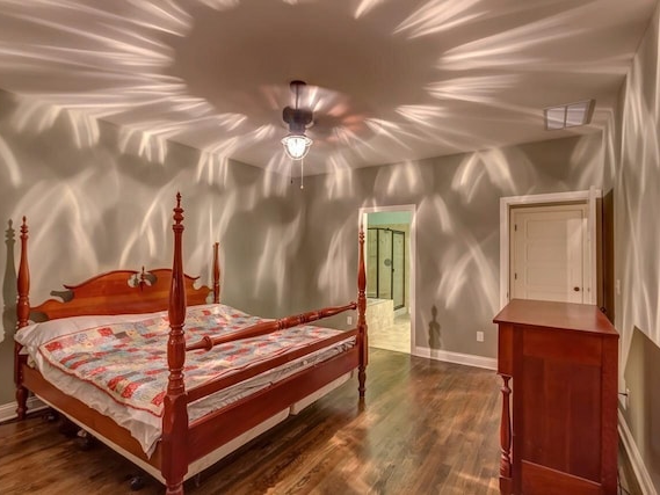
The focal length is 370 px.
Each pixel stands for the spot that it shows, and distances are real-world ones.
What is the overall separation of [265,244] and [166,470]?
379cm

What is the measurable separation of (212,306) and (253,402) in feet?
6.74

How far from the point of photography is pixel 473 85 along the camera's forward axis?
277 cm

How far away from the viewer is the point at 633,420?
2466mm

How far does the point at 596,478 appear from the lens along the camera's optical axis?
1775 mm

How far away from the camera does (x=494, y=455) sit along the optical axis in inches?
98.4

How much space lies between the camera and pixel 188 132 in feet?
12.5

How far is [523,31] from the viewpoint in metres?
2.12

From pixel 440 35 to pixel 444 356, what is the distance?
3691 millimetres

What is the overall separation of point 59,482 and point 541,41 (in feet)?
12.7

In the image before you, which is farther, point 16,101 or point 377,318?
point 377,318

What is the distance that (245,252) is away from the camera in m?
5.04

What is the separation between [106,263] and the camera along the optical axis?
351cm

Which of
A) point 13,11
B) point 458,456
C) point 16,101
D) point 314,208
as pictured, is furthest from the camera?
point 314,208

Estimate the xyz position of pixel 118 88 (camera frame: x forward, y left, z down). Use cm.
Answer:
(280, 165, -124)

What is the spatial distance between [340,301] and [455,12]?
13.5 ft

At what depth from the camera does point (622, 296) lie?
2.81m

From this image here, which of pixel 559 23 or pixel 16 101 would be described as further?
pixel 16 101

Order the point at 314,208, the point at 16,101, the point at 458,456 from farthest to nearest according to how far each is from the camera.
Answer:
the point at 314,208 → the point at 16,101 → the point at 458,456

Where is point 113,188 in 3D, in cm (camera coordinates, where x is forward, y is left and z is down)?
(357, 216, -59)

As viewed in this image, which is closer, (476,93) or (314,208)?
(476,93)

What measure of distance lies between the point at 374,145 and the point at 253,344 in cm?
258

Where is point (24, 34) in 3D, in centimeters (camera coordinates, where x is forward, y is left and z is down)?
(211, 181, -126)
